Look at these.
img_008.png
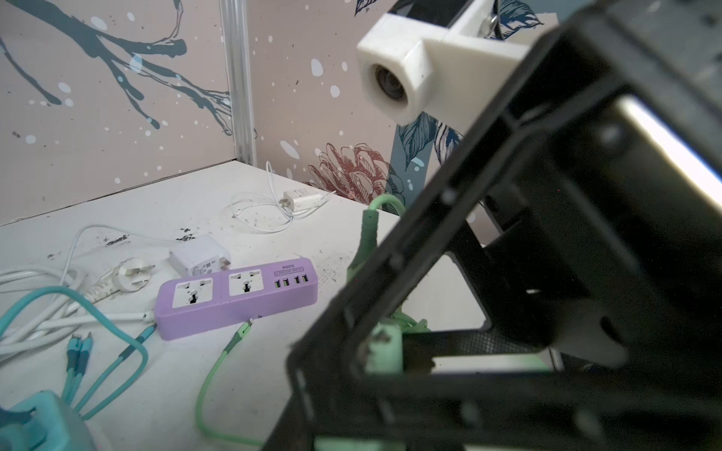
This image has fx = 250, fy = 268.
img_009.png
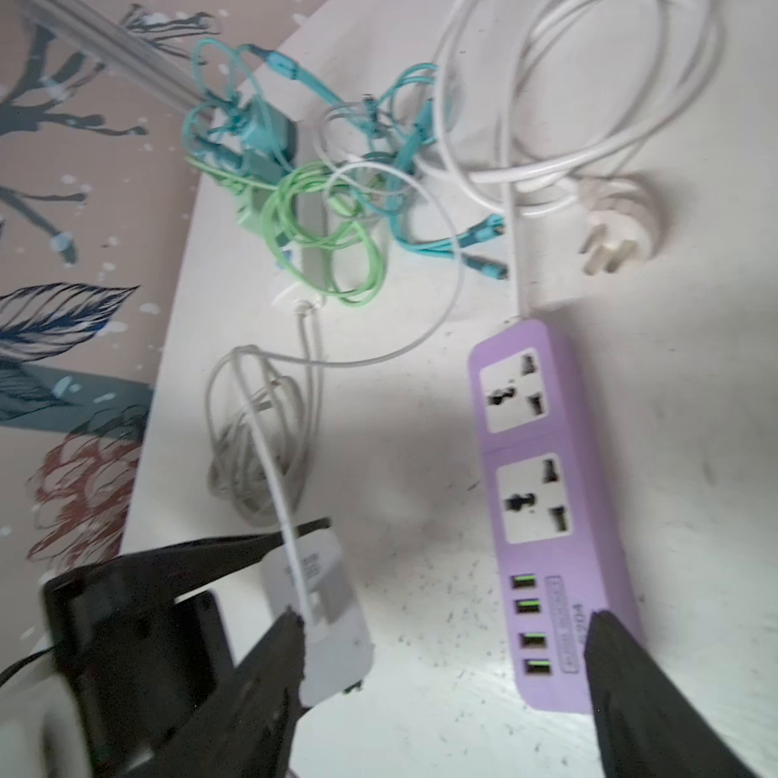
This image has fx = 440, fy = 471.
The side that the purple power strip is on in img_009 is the right.
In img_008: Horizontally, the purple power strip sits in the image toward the left.
